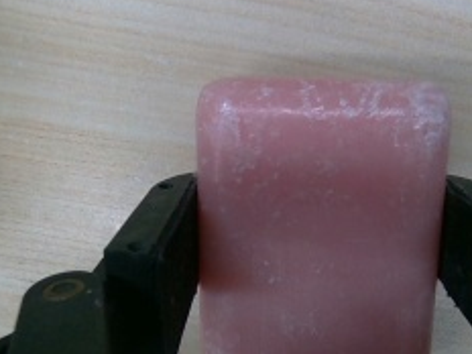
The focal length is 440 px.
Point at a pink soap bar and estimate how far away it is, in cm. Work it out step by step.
Pixel: (322, 151)
Opposite edges: (203, 246), (437, 251)
Apparent span = √((437 - 203)² + (251 - 246)²) = 234 px
True span ≈ 4.3 cm
Depth = focal length · true span / apparent span = 440 · 4.3 / 234 = 8.1 cm
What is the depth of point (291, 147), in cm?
7.6
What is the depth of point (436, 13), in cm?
11.0
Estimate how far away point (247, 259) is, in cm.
8.0
